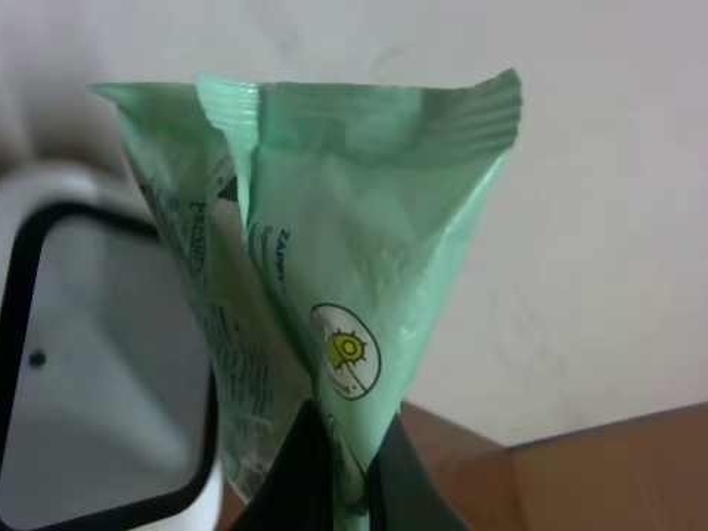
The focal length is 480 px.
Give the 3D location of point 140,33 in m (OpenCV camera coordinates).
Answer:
(-0.064, -0.070, 0.141)

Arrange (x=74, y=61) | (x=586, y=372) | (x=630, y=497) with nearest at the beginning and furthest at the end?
(x=74, y=61)
(x=586, y=372)
(x=630, y=497)

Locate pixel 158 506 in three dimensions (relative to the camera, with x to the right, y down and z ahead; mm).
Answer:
(-56, 69, 134)

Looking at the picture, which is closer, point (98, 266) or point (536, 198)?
point (98, 266)

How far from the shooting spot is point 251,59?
0.154 m

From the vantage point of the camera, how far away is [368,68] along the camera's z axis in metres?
0.163

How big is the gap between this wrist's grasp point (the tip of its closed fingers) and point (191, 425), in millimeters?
70

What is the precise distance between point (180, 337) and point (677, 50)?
207mm

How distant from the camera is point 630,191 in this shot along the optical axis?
252 mm

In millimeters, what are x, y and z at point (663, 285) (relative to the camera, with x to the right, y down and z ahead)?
(227, 15, 356)

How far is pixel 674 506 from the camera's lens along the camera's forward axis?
0.676m

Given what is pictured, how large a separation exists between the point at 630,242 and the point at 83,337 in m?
0.299

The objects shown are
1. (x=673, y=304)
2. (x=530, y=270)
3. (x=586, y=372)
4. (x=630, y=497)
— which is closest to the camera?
(x=530, y=270)

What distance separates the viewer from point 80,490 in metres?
0.114

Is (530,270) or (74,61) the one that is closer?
(74,61)

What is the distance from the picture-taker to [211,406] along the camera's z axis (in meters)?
0.153

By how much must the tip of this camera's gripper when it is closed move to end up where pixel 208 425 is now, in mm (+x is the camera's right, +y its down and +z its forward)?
(-43, 16, 56)

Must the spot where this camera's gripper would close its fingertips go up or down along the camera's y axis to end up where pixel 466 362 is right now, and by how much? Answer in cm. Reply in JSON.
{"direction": "down", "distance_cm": 5.3}

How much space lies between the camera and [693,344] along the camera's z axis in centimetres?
47.7

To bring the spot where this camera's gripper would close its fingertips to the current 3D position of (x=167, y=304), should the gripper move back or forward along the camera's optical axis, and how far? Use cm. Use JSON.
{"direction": "forward", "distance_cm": 4.6}

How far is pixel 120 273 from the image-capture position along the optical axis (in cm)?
12.8

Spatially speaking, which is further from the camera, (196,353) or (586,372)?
(586,372)

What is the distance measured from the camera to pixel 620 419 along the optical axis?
0.725 metres

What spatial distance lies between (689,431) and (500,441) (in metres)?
0.260

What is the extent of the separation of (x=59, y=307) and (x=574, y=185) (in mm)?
225

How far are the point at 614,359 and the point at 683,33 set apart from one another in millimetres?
385

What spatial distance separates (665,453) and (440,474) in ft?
1.289
